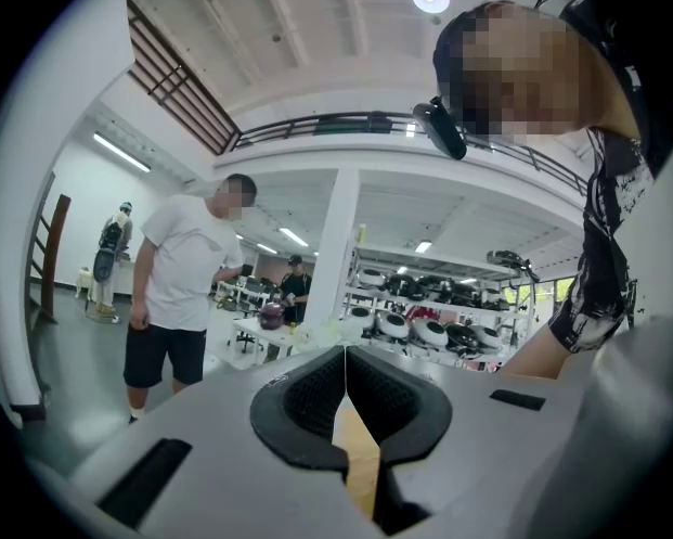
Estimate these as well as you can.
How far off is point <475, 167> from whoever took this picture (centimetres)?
It's 123.1 centimetres away.
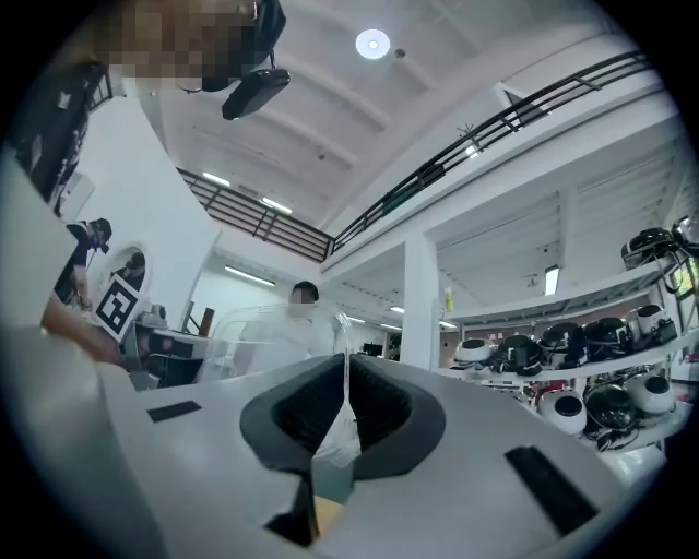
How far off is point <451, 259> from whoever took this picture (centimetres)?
It's 221.5 centimetres away.
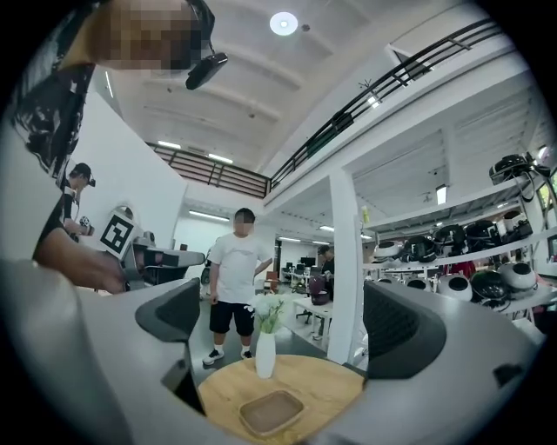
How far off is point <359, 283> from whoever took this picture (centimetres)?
It's 115.4 centimetres away.
